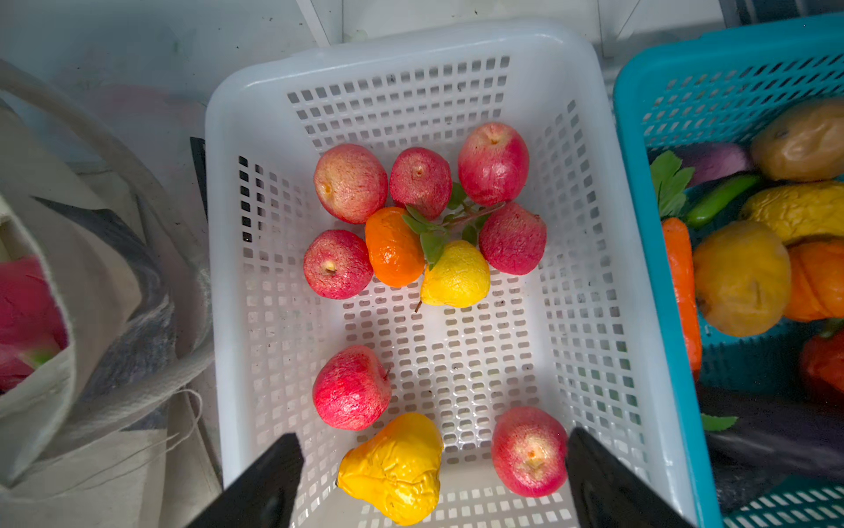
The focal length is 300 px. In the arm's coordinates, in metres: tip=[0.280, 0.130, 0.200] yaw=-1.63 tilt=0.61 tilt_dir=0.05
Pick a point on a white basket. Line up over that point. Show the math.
White basket: at (558, 345)
Going straight down, the gripper lands at: (440, 362)
Gap right in the image ≈ 0.101 m
Gap up in the image ≈ 0.016 m
Image right, in the arm's axes = (cos(yaw), sin(yaw)) = (cos(-1.63), sin(-1.63)) = (-0.059, -0.998)
Image up, in the arm's axes = (-sin(yaw), cos(yaw)) = (0.998, -0.059)
Move = gap right × image right + gap up × image up = 0.101 × (-0.059, -0.998) + 0.016 × (0.998, -0.059) = (0.010, -0.102) m
Goal = tip + move = (0.280, 0.130) + (0.010, -0.102) = (0.290, 0.028) m
Length of the move = √(0.010² + (-0.102)²) = 0.102 m
Lined up already (within 0.02 m)? 0.102 ≥ 0.02, so no
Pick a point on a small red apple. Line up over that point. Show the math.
Small red apple: at (338, 268)
Going straight down, the gripper lands at: (440, 362)
Gap right in the image ≈ -0.079 m
Gap up in the image ≈ 0.074 m
Image right, in the arm's axes = (cos(yaw), sin(yaw)) = (cos(-1.63), sin(-1.63)) = (-0.059, -0.998)
Image up, in the arm's axes = (-sin(yaw), cos(yaw)) = (0.998, -0.059)
Move = gap right × image right + gap up × image up = -0.079 × (-0.059, -0.998) + 0.074 × (0.998, -0.059) = (0.079, 0.074) m
Goal = tip + move = (0.280, 0.130) + (0.079, 0.074) = (0.359, 0.204) m
Length of the move = √(0.079² + 0.074²) = 0.108 m
Lined up already (within 0.02 m)? 0.108 ≥ 0.02, so no
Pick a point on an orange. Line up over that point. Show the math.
Orange: at (397, 257)
Going straight down, the gripper lands at: (440, 362)
Gap right in the image ≈ -0.031 m
Gap up in the image ≈ 0.081 m
Image right, in the arm's axes = (cos(yaw), sin(yaw)) = (cos(-1.63), sin(-1.63)) = (-0.059, -0.998)
Image up, in the arm's axes = (-sin(yaw), cos(yaw)) = (0.998, -0.059)
Move = gap right × image right + gap up × image up = -0.031 × (-0.059, -0.998) + 0.081 × (0.998, -0.059) = (0.083, 0.026) m
Goal = tip + move = (0.280, 0.130) + (0.083, 0.026) = (0.363, 0.156) m
Length of the move = √(0.083² + 0.026²) = 0.087 m
Lined up already (within 0.02 m)? 0.087 ≥ 0.02, so no
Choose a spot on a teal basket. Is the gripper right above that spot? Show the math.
Teal basket: at (710, 89)
Going straight down, the gripper lands at: (440, 362)
Gap right in the image ≈ 0.202 m
Gap up in the image ≈ 0.194 m
Image right, in the arm's axes = (cos(yaw), sin(yaw)) = (cos(-1.63), sin(-1.63)) = (-0.059, -0.998)
Image up, in the arm's axes = (-sin(yaw), cos(yaw)) = (0.998, -0.059)
Move = gap right × image right + gap up × image up = 0.202 × (-0.059, -0.998) + 0.194 × (0.998, -0.059) = (0.182, -0.213) m
Goal = tip + move = (0.280, 0.130) + (0.182, -0.213) = (0.462, -0.083) m
Length of the move = √(0.182² + (-0.213)²) = 0.280 m
Lined up (within 0.02 m)? 0.280 ≥ 0.02, so no
